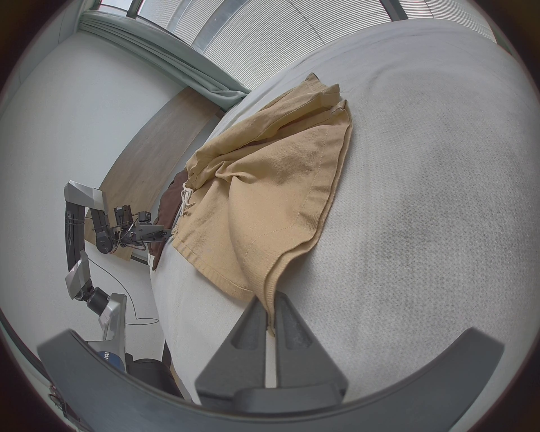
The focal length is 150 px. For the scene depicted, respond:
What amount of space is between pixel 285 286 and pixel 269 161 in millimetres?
118

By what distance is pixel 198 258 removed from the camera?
0.17 meters

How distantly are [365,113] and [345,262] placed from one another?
0.454ft

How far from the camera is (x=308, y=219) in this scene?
101 mm

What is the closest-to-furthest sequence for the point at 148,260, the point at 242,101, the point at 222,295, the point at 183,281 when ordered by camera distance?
the point at 222,295
the point at 183,281
the point at 148,260
the point at 242,101

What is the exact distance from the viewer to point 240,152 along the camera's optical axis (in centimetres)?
20.3

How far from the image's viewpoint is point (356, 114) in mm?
113

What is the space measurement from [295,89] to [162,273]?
569 millimetres

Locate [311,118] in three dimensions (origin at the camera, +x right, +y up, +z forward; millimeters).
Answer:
(47, 110, 143)

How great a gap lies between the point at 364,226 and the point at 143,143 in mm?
1280

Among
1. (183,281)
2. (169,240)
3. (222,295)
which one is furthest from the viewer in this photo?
(169,240)

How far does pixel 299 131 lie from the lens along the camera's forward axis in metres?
0.15

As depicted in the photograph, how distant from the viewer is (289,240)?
94 millimetres

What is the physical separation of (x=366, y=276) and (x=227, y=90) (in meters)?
1.45

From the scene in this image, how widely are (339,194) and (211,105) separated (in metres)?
1.56

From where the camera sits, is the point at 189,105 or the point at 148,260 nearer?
the point at 148,260

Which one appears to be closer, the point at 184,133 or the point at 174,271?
the point at 174,271

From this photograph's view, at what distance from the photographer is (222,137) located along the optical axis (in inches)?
8.06

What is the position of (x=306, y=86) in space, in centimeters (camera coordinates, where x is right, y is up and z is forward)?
(7.3, 26.3, 22.9)

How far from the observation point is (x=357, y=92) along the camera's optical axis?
0.12 m

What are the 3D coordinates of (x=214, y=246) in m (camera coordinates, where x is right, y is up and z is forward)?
(-0.066, -0.035, 0.165)

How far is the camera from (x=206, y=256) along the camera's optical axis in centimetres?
16.2

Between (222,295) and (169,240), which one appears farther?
(169,240)
